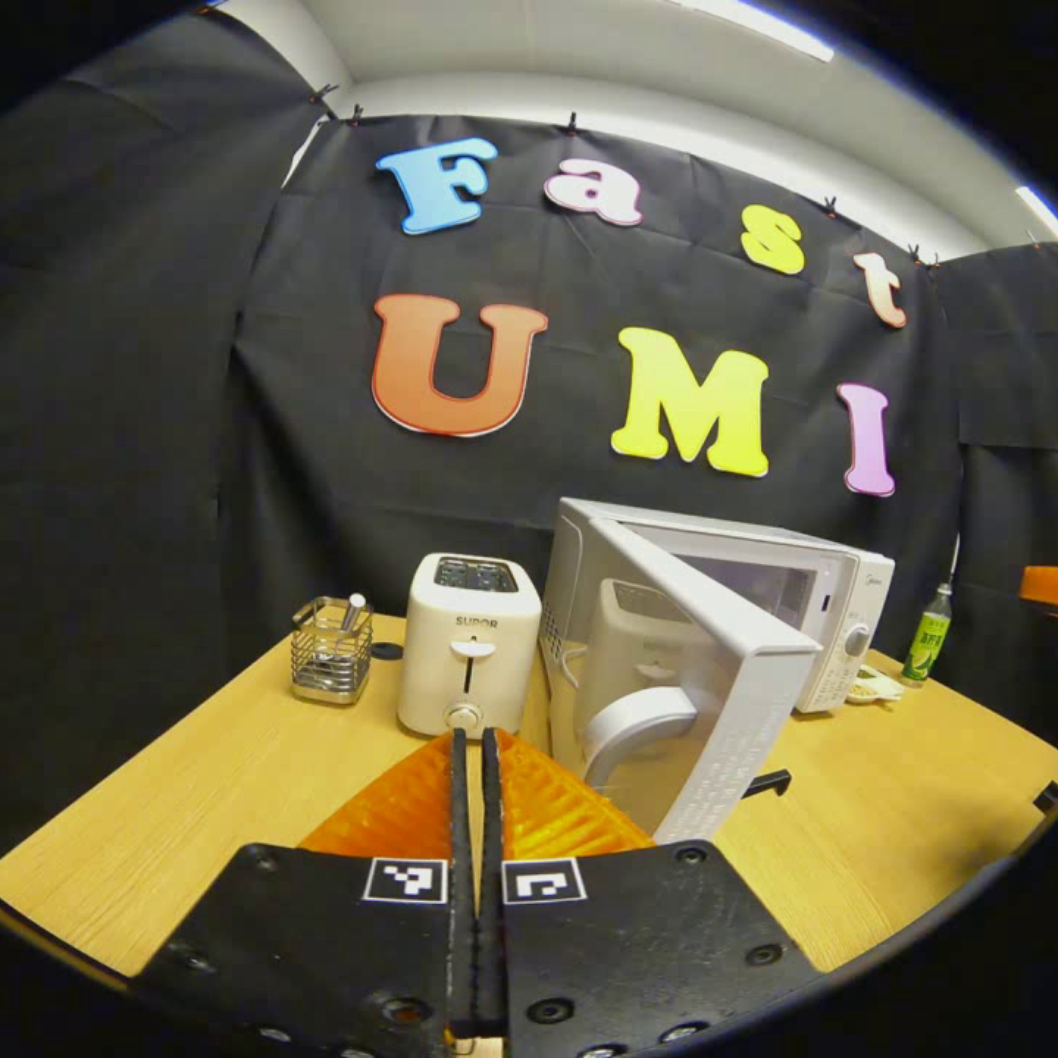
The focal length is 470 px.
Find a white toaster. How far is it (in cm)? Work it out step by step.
Location: (473, 604)
Edges: (406, 640), (533, 652)
Apparent span = sqrt((533 - 406)**2 + (652 - 640)**2) = 128 px
Actual span ~ 10.9 cm
Depth = focal length * actual span / apparent span = 470 * 10.9 / 128 = 40.0 cm
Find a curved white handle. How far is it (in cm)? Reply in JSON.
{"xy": [663, 722], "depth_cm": 12.9}
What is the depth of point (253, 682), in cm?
41.6
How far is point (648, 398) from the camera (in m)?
0.782
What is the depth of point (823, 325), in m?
0.752
